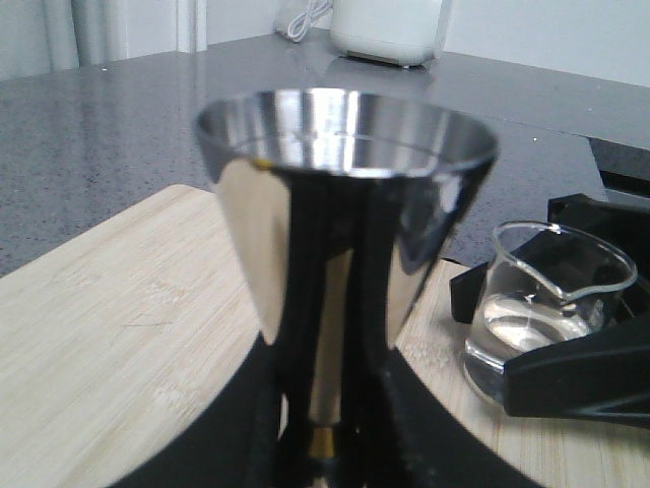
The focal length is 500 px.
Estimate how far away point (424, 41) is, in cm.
88.9
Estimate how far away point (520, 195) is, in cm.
44.7
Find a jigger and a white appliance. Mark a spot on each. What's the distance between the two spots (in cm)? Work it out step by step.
Jigger: pixel (343, 188), depth ≈ 6.0 cm
White appliance: pixel (400, 33), depth ≈ 88.2 cm
Offset across the image ≈ 35.4 cm
Depth offset = 88.2 - 6.0 = 82.2 cm
Total distance = sqrt(offset across the image^2 + depth offset^2) = sqrt(35.4^2 + 82.2^2) = 89.5 cm
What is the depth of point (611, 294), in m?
0.177
